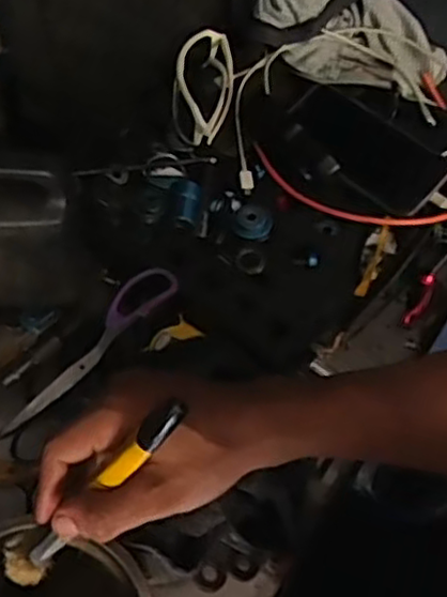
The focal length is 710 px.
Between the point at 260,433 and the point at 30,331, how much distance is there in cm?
29.3

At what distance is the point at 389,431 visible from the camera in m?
0.440

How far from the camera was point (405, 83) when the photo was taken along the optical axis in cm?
74.3

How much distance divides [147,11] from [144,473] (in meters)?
0.416

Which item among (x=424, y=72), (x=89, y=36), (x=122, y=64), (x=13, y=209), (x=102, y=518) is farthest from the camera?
(x=424, y=72)

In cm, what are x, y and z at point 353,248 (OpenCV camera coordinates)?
(11.4, -4.6, 65.2)

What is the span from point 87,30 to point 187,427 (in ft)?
1.148

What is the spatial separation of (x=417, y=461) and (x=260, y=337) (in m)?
0.170

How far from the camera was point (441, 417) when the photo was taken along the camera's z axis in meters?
0.441

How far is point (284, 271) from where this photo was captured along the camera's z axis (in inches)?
24.80

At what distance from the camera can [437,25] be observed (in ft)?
2.400

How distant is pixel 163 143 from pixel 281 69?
0.160 meters

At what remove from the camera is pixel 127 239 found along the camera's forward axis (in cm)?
64.8

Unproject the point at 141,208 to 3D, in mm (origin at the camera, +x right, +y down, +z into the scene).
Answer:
(-76, -84, 649)

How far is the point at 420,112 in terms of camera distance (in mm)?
717

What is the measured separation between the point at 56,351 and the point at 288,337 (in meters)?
0.196

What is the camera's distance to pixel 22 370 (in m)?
0.596

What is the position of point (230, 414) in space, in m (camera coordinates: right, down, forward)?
(0.002, 0.065, 0.422)

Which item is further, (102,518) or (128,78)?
(128,78)

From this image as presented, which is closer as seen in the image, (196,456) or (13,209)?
(196,456)

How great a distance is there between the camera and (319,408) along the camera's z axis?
434 millimetres

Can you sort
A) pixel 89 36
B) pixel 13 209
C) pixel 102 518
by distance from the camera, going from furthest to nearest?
pixel 89 36
pixel 13 209
pixel 102 518
